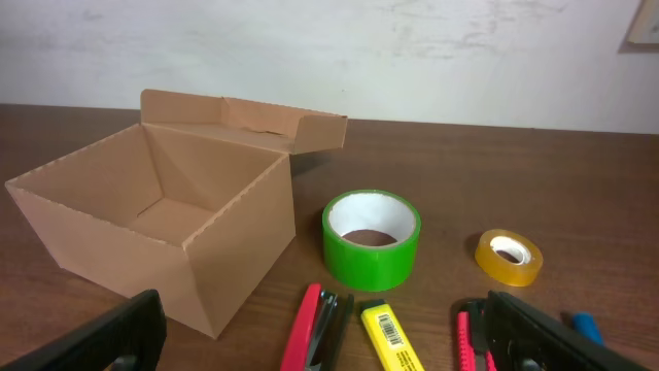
Suppose the gripper picks items starting from the bottom of the frame and working up. Which of the yellow tape roll at column 509, row 257 or the yellow pen at column 396, row 355 does it pick first?
a) the yellow tape roll
b) the yellow pen
b
Rotate the picture 90 degrees clockwise. Does the yellow pen at column 396, row 355 end up below or above the yellow tape roll at column 509, row 257?
a) below
b) above
b
If a reach ended at the yellow tape roll at column 509, row 257 instead of the green-edged tape roll at column 372, row 268, which way must the arm go to fix it, left or right?
a) right
b) left
b
Sweeping a ruler's edge top-to-bottom across the picture, which object does it meet first, the yellow pen at column 396, row 355 or the green-edged tape roll at column 372, row 268?
a) the green-edged tape roll
b) the yellow pen
a
If horizontal pixel positions are counted from the image's left edge, is the yellow pen at column 396, row 355's value larger or smaller than the gripper's?
a) larger
b) smaller
a
